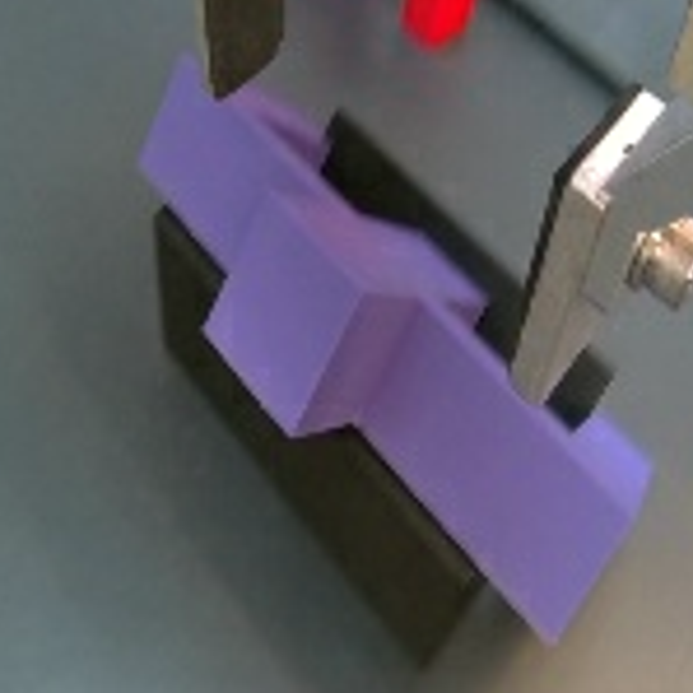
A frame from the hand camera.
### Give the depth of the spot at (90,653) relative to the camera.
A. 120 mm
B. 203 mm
B

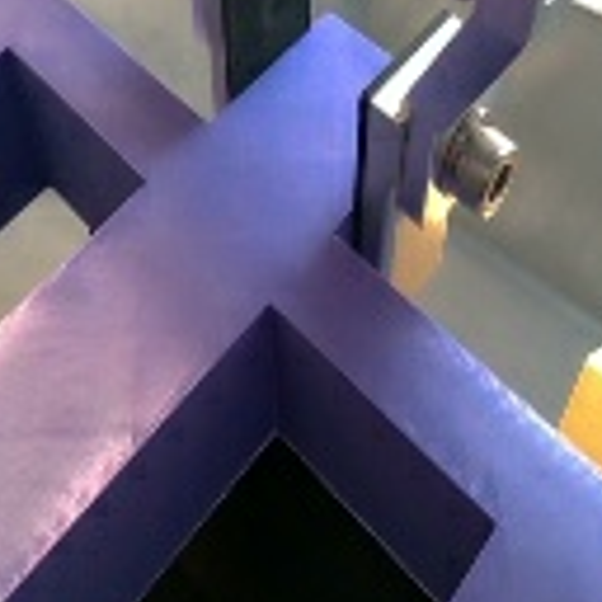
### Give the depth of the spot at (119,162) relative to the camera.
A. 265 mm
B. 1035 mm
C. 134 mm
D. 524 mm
C

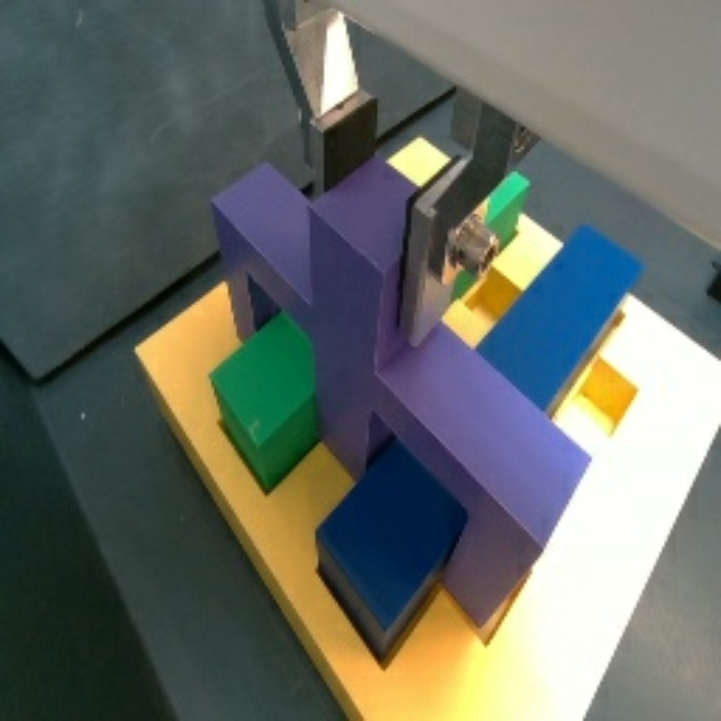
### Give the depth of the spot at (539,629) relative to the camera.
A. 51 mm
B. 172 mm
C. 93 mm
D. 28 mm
B

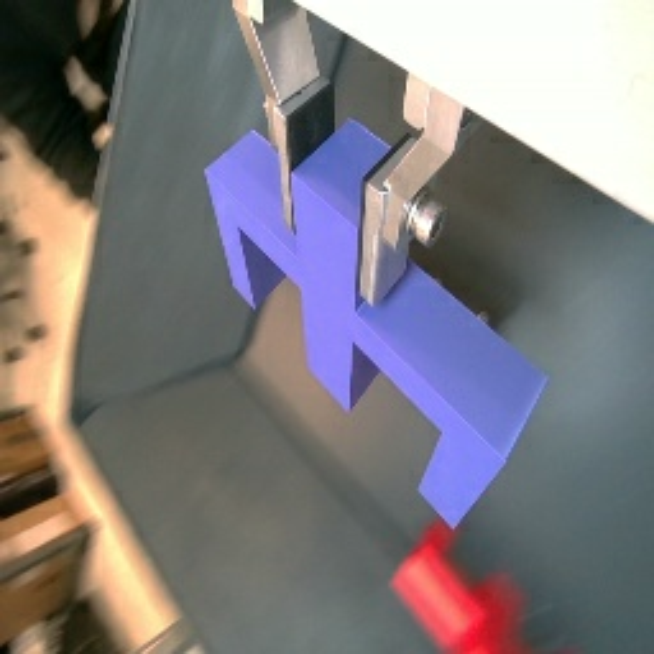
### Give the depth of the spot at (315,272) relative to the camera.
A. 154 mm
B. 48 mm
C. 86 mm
A

